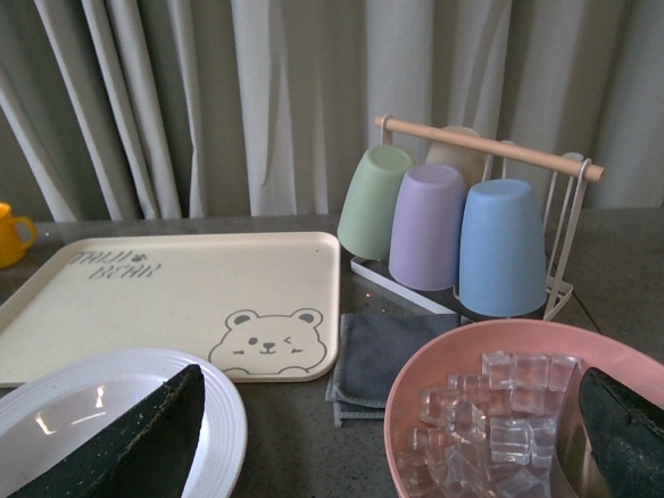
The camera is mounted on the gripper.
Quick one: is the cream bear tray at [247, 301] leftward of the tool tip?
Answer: Yes.
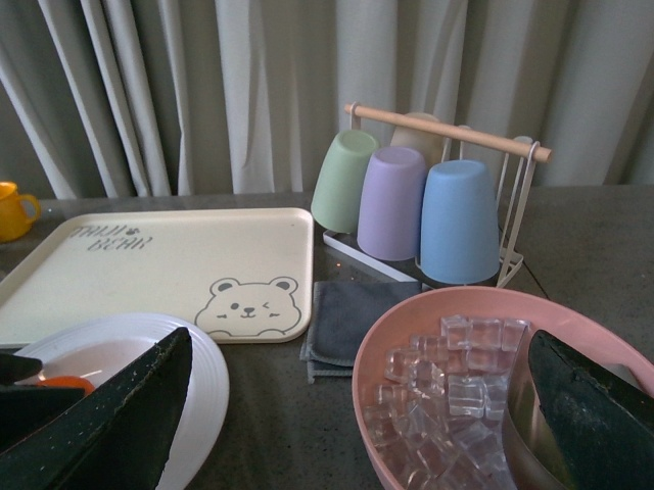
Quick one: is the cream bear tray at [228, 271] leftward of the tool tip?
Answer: Yes.
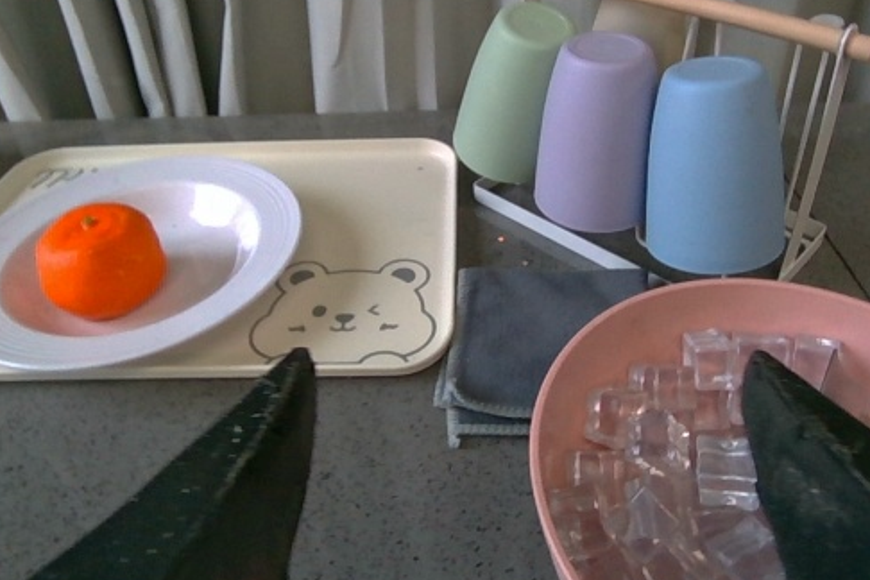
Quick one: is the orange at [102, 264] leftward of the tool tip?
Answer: Yes.
